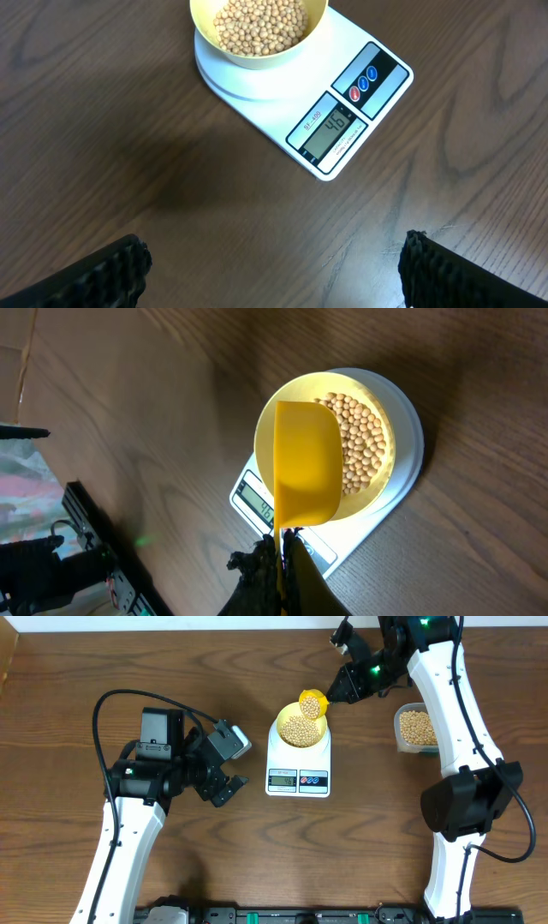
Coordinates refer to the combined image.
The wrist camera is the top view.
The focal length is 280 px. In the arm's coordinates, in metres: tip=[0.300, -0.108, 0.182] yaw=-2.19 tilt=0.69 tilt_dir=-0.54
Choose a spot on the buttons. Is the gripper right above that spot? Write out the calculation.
Buttons: at (364, 84)
Spot straight below the gripper: (286, 230)
Error right in the picture ≈ 0.081 m
Error up in the picture ≈ 0.147 m
Picture right, in the arm's axes = (cos(yaw), sin(yaw)) = (cos(-2.19), sin(-2.19)) = (-0.580, -0.814)
Picture up, in the arm's axes = (-sin(yaw), cos(yaw)) = (0.814, -0.580)
Move = error right · picture right + error up · picture up = 0.081 · (-0.580, -0.814) + 0.147 · (0.814, -0.580) = (0.073, -0.151) m
Target = tip + move = (0.300, -0.108) + (0.073, -0.151) = (0.373, -0.259) m
Distance to move = √(0.073² + (-0.151)²) = 0.168 m
Lined up (within 0.02 m)? 0.168 ≥ 0.02, so no
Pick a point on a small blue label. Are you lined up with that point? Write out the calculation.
Small blue label: at (316, 111)
Spot straight below the gripper: (286, 230)
Error right in the picture ≈ 0.031 m
Error up in the picture ≈ 0.117 m
Picture right, in the arm's axes = (cos(yaw), sin(yaw)) = (cos(-2.19), sin(-2.19)) = (-0.580, -0.814)
Picture up, in the arm's axes = (-sin(yaw), cos(yaw)) = (0.814, -0.580)
Move = error right · picture right + error up · picture up = 0.031 · (-0.580, -0.814) + 0.117 · (0.814, -0.580) = (0.077, -0.093) m
Target = tip + move = (0.300, -0.108) + (0.077, -0.093) = (0.377, -0.201) m
Distance to move = √(0.077² + (-0.093)²) = 0.121 m
Lined up (within 0.02 m)? 0.121 ≥ 0.02, so no
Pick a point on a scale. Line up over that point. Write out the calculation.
Scale: at (283, 97)
Spot straight below the gripper: (286, 230)
Error right in the picture ≈ -0.001 m
Error up in the picture ≈ 0.128 m
Picture right, in the arm's axes = (cos(yaw), sin(yaw)) = (cos(-2.19), sin(-2.19)) = (-0.580, -0.814)
Picture up, in the arm's axes = (-sin(yaw), cos(yaw)) = (0.814, -0.580)
Move = error right · picture right + error up · picture up = -0.001 · (-0.580, -0.814) + 0.128 · (0.814, -0.580) = (0.105, -0.073) m
Target = tip + move = (0.300, -0.108) + (0.105, -0.073) = (0.405, -0.181) m
Distance to move = √(0.105² + (-0.073)²) = 0.128 m
Already lined up (within 0.02 m)? 0.128 ≥ 0.02, so no
